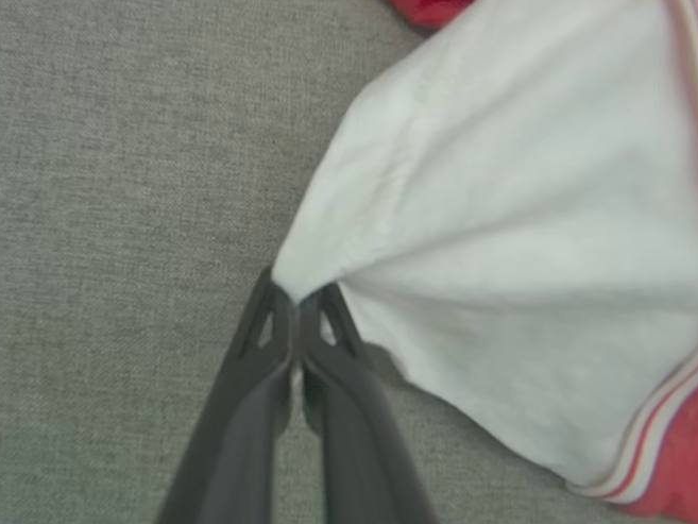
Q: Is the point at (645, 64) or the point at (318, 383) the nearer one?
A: the point at (318, 383)
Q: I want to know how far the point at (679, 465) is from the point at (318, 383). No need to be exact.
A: 5 inches
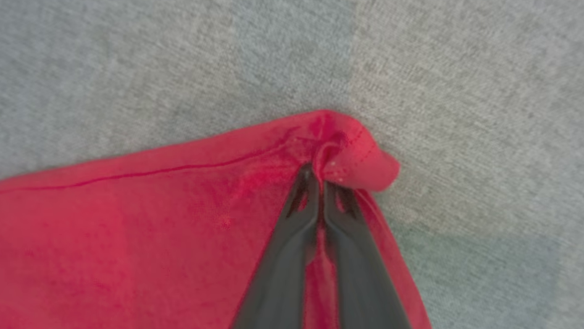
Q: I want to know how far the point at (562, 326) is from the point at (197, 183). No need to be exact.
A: 5 inches
